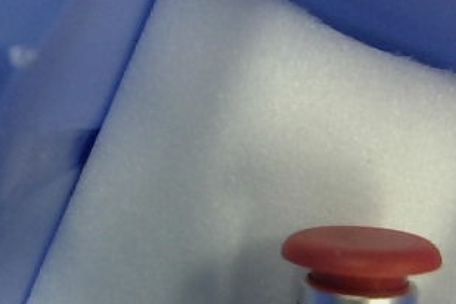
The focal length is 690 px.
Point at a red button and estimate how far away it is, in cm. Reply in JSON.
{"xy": [362, 281], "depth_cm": 16.3}
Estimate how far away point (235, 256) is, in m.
0.195
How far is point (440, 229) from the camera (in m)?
0.197
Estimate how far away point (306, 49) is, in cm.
18.9
